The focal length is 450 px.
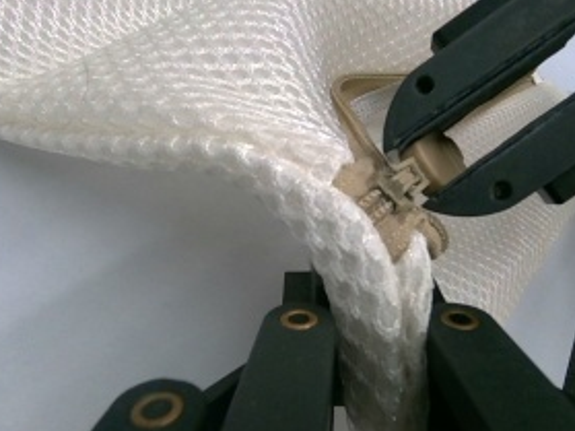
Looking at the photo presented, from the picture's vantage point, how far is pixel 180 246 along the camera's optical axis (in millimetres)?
112

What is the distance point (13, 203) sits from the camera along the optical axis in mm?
99

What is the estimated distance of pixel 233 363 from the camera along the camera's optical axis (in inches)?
4.08

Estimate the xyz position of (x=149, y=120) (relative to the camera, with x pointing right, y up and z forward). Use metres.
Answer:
(-0.025, 0.017, 0.083)

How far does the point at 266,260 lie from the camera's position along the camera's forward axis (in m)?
0.121

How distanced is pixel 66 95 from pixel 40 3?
0.111 feet

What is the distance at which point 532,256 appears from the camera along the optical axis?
0.175 m

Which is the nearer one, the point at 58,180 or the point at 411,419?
the point at 411,419

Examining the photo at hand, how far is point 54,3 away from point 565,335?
0.195 m

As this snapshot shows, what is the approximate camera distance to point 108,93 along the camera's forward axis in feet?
0.280

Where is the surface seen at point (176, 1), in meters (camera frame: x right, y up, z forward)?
(-0.034, 0.065, 0.138)

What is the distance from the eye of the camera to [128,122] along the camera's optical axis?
0.083 m

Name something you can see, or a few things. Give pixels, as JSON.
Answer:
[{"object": "tan zipper slider", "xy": [400, 186]}]

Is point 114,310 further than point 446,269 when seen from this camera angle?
No

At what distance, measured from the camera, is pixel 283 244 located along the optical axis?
11.6 centimetres

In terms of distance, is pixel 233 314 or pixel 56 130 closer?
pixel 56 130

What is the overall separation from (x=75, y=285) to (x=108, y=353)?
16 mm
